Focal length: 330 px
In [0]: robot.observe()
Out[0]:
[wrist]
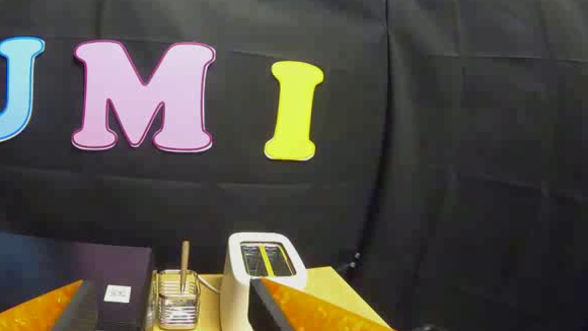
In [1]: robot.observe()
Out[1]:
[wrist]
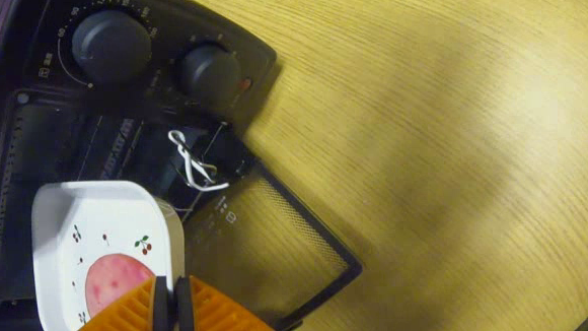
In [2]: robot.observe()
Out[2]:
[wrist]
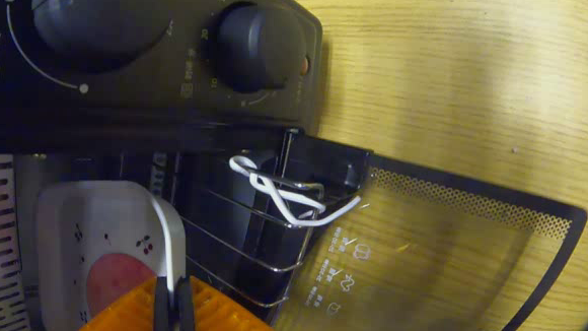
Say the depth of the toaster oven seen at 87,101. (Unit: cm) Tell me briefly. Maybe 7.1 centimetres.
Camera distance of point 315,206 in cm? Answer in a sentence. It's 14.0 centimetres away.
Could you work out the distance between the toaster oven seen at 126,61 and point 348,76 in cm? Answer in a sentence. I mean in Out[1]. My estimate is 14.9 centimetres.
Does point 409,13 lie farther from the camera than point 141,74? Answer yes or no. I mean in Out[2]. yes
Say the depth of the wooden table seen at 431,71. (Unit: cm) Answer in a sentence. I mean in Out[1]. The depth is 19.2 centimetres.
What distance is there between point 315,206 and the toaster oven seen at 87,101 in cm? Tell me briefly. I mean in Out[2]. roughly 10.0 centimetres
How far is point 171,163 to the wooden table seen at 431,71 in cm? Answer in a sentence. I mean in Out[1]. It's about 18.9 centimetres.
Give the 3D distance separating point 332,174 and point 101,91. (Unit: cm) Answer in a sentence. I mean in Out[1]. It comes to 15.9 centimetres.
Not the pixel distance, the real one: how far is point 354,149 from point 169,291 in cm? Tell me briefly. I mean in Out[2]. Somewhere around 10.7 centimetres.
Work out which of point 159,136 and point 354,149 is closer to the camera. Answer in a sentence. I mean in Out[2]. The nearer one is point 159,136.
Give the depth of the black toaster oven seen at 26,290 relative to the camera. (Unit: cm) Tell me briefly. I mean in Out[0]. Depth: 26.3 centimetres.
